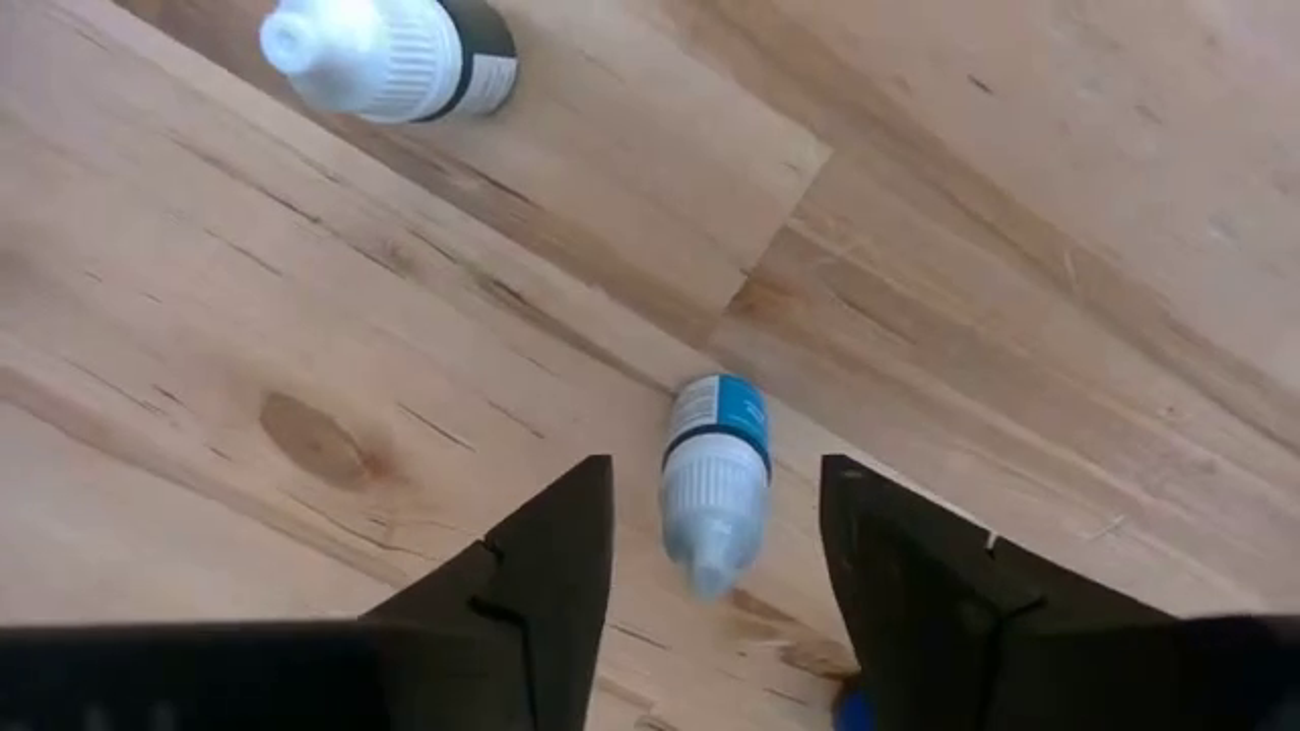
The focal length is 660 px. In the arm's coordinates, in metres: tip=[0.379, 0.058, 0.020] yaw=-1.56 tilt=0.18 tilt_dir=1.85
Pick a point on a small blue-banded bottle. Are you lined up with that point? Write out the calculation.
Small blue-banded bottle: pixel (711, 457)
Going straight down, the gripper lands at: (723, 481)
Gap right in the image ≈ -0.002 m
Gap up in the image ≈ 0.007 m
Image right, in the arm's axes = (cos(yaw), sin(yaw)) = (cos(-1.56), sin(-1.56)) = (0.011, -1.000)
Image up, in the arm's axes = (-sin(yaw), cos(yaw)) = (1.000, 0.011)
Move = gap right × image right + gap up × image up = -0.002 × (0.011, -1.000) + 0.007 × (1.000, 0.011) = (0.007, 0.002) m
Target = tip + move = (0.379, 0.058) + (0.007, 0.002) = (0.386, 0.060) m
Distance to move = √(0.007² + 0.002²) = 0.007 m
Lined up (within 0.02 m)? 0.007 < 0.02, so yes
